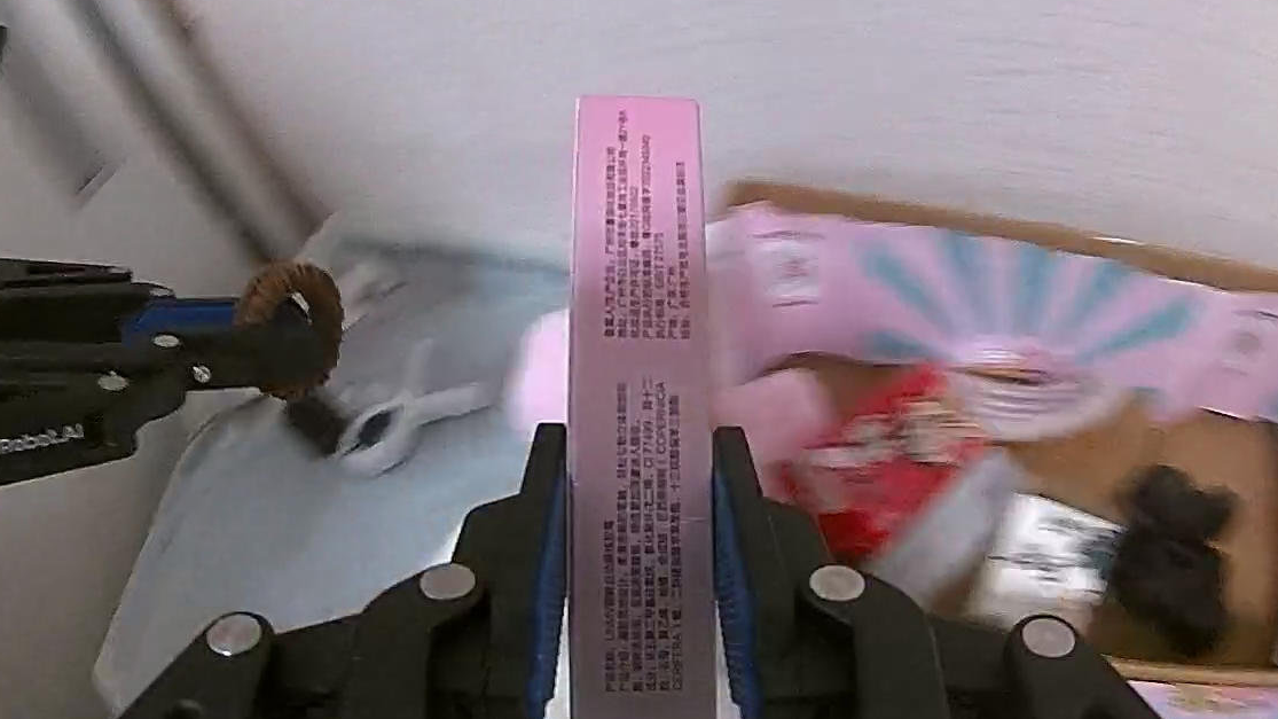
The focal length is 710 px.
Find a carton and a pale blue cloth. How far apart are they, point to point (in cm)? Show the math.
Carton: at (640, 460), depth ≈ 10.4 cm
Pale blue cloth: at (234, 520), depth ≈ 43.8 cm
Gap across the image ≈ 33.9 cm
Depth gap = 43.8 - 10.4 = 33.4 cm
Total distance = √(gap across the image² + depth gap²) = √(33.9² + 33.4²) = 47.6 cm
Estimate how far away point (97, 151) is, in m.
0.381
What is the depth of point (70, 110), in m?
0.356
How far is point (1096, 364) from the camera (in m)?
0.315
